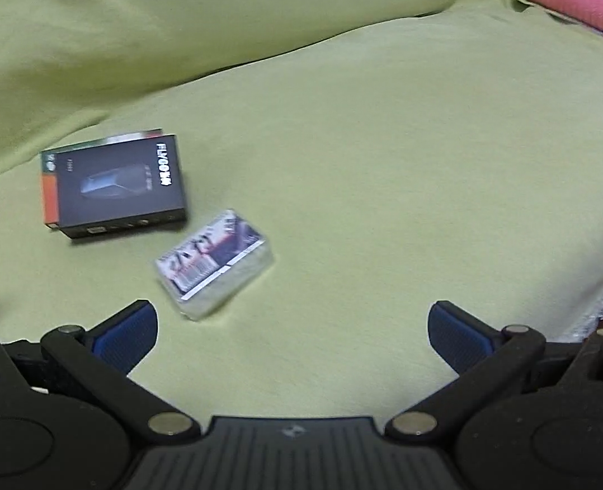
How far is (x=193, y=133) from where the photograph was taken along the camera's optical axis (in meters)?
0.505

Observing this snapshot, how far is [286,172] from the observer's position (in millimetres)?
408

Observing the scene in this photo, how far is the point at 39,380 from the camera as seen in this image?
79 mm

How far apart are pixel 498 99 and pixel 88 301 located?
0.500m

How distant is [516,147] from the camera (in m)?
0.379

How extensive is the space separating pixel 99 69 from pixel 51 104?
0.098 metres

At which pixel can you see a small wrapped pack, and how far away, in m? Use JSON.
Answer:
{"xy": [215, 266], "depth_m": 0.298}

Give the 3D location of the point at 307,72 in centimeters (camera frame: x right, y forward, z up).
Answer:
(1.0, 58.8, 25.9)

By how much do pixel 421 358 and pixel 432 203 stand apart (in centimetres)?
14.4

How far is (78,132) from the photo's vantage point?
58.9cm

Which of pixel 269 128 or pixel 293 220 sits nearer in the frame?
pixel 293 220

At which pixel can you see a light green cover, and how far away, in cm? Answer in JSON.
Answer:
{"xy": [386, 157], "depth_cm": 39.8}

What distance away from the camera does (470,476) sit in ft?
0.152

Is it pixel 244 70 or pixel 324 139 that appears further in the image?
pixel 244 70

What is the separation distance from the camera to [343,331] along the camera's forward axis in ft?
0.897

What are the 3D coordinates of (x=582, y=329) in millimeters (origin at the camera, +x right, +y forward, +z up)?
(397, 483, -132)

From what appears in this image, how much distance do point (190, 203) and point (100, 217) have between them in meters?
0.091

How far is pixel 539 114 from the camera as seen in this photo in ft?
1.362

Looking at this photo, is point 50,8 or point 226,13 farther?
point 226,13
